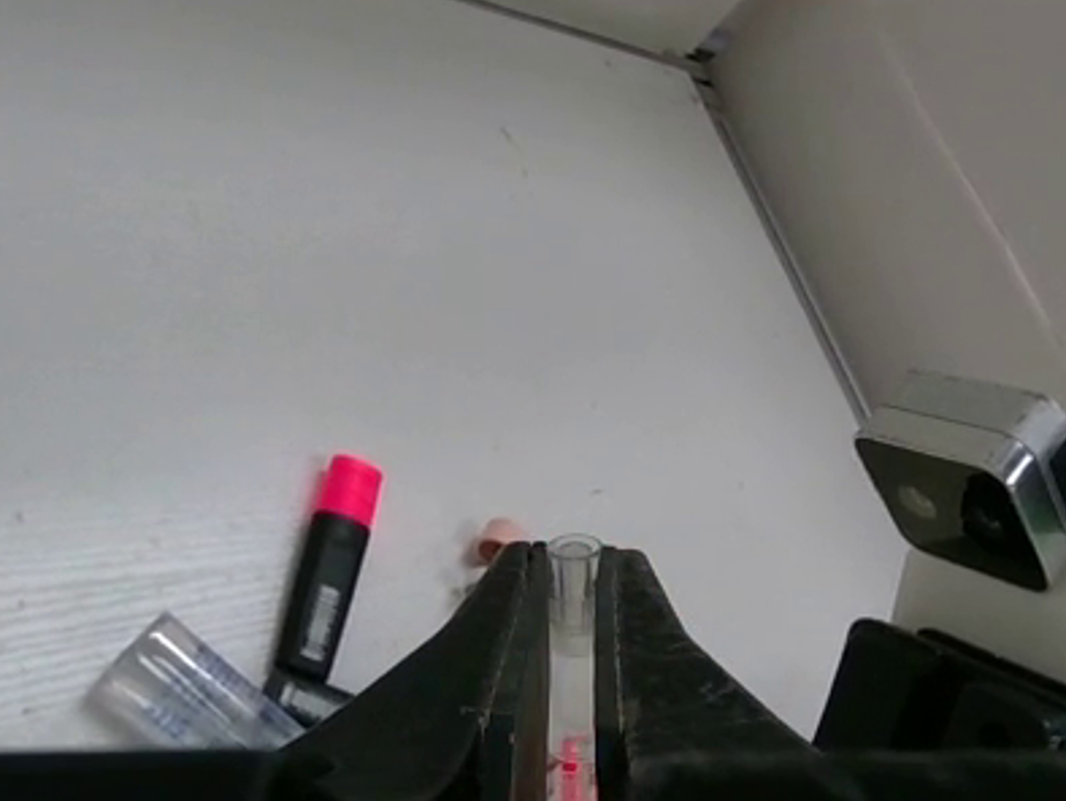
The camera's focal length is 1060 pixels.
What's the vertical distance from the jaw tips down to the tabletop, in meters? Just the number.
0.294
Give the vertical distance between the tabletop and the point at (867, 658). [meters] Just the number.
0.266
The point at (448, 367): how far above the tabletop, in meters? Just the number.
0.000
